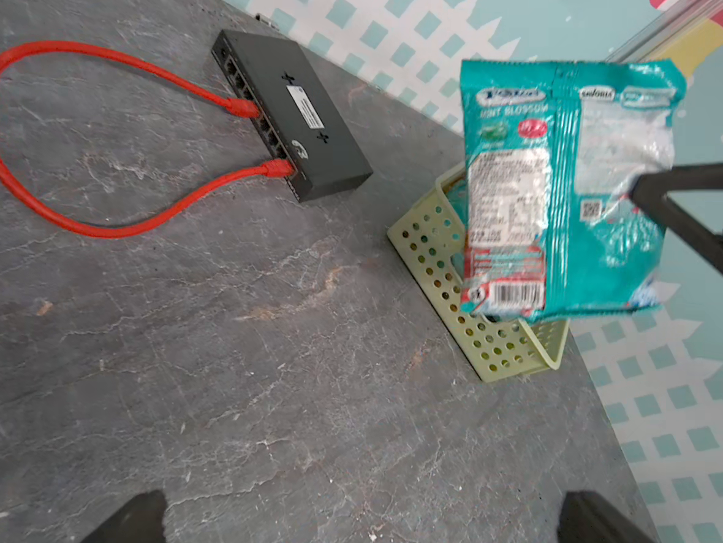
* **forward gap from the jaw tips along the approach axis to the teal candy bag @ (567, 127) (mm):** 207
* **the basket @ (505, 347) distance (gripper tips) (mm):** 356
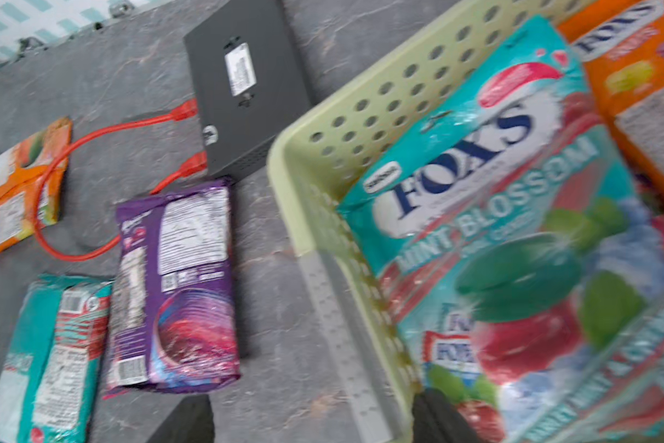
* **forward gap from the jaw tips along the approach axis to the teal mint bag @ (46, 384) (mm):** 165
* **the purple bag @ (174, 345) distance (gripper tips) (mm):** 202
